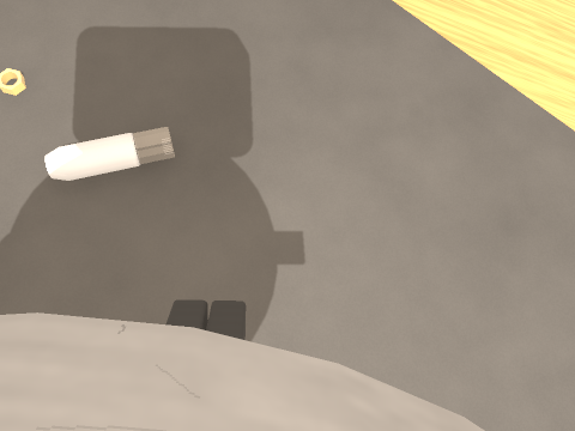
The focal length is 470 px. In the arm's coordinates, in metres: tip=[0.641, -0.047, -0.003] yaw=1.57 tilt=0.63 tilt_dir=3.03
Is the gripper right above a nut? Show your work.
Nut: pixel (7, 77)
Where the gripper would land, going straight down: (213, 336)
Error right in the picture ≈ -0.096 m
Error up in the picture ≈ 0.110 m
Picture right, in the arm's axes = (cos(yaw), sin(yaw)) = (cos(1.57), sin(1.57)) = (0.001, 1.000)
Picture up, in the arm's axes = (-sin(yaw), cos(yaw)) = (-1.000, 0.001)
Move = error right × picture right + error up × picture up = -0.096 × (0.001, 1.000) + 0.110 × (-1.000, 0.001) = (-0.110, -0.096) m
Target = tip + move = (0.641, -0.047) + (-0.110, -0.096) = (0.531, -0.143) m
Length of the move = √((-0.110)² + (-0.096)²) = 0.146 m
Lined up (within 0.02 m)? 0.146 ≥ 0.02, so no
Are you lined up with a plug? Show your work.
Plug: pixel (109, 155)
Where the gripper would land, going straight down: (213, 336)
Error right in the picture ≈ -0.045 m
Error up in the picture ≈ 0.070 m
Picture right, in the arm's axes = (cos(yaw), sin(yaw)) = (cos(1.57), sin(1.57)) = (0.001, 1.000)
Picture up, in the arm's axes = (-sin(yaw), cos(yaw)) = (-1.000, 0.001)
Move = error right × picture right + error up × picture up = -0.045 × (0.001, 1.000) + 0.070 × (-1.000, 0.001) = (-0.070, -0.045) m
Target = tip + move = (0.641, -0.047) + (-0.070, -0.045) = (0.571, -0.092) m
Length of the move = √((-0.070)² + (-0.045)²) = 0.083 m
Lined up (within 0.02 m)? 0.083 ≥ 0.02, so no
